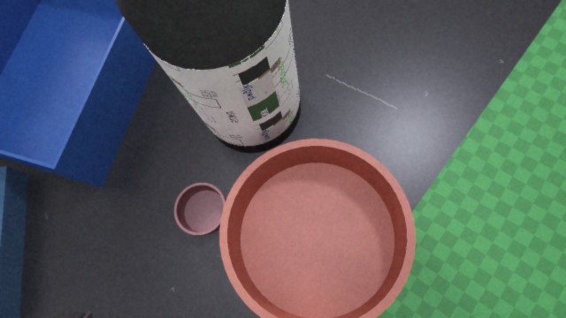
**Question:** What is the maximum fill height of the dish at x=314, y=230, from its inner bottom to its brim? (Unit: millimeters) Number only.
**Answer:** 32

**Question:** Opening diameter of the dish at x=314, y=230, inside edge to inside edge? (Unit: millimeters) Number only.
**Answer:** 92

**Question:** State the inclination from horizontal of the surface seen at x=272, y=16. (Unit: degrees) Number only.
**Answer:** 90

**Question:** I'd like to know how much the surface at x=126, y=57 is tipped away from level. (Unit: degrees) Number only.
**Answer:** 90

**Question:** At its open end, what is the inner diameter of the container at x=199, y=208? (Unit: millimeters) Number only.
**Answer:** 29

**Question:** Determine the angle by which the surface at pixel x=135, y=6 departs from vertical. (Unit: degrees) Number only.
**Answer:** 28

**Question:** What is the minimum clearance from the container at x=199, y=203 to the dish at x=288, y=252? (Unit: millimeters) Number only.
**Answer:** 5

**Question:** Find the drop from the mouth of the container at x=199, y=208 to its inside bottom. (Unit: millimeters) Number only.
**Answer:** 11

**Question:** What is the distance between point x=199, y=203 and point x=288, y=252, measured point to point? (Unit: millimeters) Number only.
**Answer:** 64

